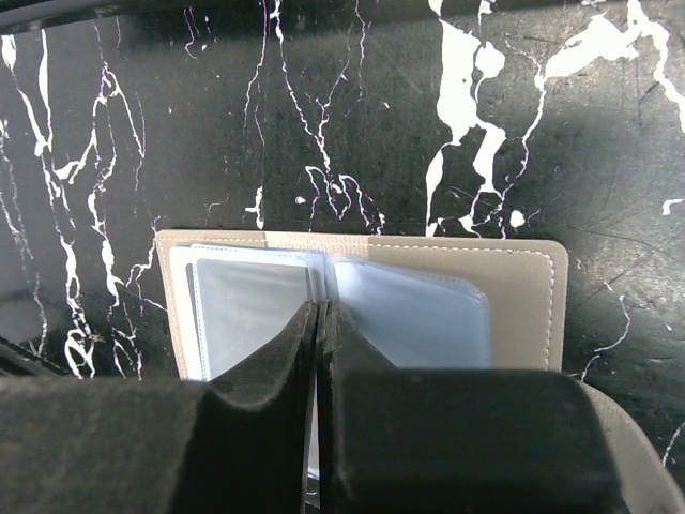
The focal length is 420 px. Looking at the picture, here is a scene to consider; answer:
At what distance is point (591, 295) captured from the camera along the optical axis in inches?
4.54

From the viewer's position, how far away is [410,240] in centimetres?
13.4

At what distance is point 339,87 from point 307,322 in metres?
0.074

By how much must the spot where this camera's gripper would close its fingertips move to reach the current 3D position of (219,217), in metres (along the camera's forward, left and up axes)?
(0.020, 0.042, 0.034)

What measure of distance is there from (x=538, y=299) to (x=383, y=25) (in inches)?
3.58

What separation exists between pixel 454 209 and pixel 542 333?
0.044 m

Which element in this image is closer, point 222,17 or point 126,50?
point 222,17

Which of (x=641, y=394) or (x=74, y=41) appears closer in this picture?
(x=641, y=394)

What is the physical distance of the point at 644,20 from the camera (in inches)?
3.76

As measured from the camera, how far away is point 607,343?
0.117 meters

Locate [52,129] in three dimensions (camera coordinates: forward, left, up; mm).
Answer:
(204, 142, 65)

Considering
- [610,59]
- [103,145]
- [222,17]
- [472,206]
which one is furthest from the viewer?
[103,145]

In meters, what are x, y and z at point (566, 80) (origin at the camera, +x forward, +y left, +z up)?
(0.105, -0.056, 0.045)

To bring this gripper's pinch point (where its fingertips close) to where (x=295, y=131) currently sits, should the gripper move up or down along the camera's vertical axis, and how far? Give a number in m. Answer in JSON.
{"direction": "up", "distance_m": 0.061}

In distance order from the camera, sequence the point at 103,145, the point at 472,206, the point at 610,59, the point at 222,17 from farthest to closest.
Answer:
1. the point at 103,145
2. the point at 222,17
3. the point at 472,206
4. the point at 610,59

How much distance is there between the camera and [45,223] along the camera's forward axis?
228mm

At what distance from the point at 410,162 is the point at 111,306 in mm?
178

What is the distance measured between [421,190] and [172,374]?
0.158 m

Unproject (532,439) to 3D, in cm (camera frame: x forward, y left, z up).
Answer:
(3.1, -1.4, -1.3)

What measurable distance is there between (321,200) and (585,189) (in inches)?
3.15

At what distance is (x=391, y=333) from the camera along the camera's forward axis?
14.1cm

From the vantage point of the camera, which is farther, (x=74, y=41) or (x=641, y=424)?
(x=74, y=41)

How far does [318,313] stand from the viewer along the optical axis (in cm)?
14.4

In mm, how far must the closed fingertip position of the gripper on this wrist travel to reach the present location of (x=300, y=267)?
17

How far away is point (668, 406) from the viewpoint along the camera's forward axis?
0.373 feet

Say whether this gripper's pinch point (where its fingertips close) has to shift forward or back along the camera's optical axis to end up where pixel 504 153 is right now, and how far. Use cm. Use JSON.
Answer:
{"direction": "back", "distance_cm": 3.3}

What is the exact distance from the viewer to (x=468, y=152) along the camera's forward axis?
12.0 centimetres
